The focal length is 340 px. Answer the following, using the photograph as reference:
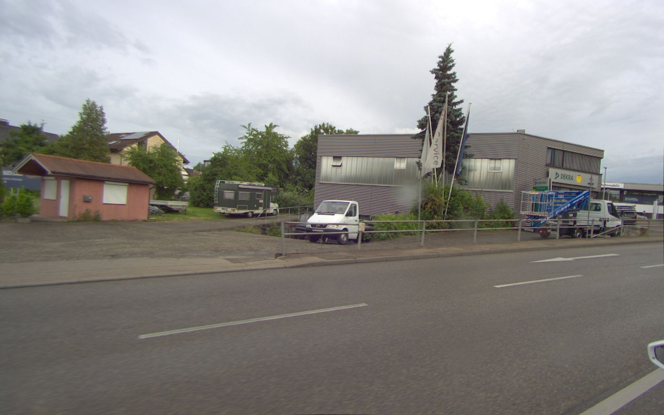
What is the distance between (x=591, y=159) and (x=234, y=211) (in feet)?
103

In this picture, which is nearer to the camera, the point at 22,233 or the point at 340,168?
the point at 22,233

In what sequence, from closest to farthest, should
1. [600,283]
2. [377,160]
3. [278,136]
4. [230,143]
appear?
[600,283]
[377,160]
[278,136]
[230,143]

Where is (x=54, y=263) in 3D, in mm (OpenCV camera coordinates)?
(-6343, 1154, 7711)

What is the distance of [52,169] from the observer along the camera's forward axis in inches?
672

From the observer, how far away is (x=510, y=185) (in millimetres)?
26145

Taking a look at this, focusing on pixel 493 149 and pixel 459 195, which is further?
pixel 493 149

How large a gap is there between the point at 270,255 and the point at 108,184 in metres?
15.2

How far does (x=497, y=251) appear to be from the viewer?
36.3ft

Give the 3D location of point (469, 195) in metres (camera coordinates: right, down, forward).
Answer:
(9.30, -0.94, 23.43)

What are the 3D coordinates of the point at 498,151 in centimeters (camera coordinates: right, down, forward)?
(1275, -433, 2643)

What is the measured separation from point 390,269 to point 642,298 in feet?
14.5

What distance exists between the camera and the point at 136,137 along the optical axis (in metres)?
51.7

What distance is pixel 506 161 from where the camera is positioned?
26.3 m

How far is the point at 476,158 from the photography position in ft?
89.3

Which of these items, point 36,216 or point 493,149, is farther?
point 493,149

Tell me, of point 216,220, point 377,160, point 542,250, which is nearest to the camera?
point 542,250

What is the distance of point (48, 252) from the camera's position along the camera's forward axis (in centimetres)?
926

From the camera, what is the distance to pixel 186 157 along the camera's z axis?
60013 millimetres

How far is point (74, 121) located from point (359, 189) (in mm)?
38847

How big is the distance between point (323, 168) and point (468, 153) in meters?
13.5

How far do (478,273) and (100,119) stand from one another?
5184cm

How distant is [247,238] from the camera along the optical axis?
48.0ft
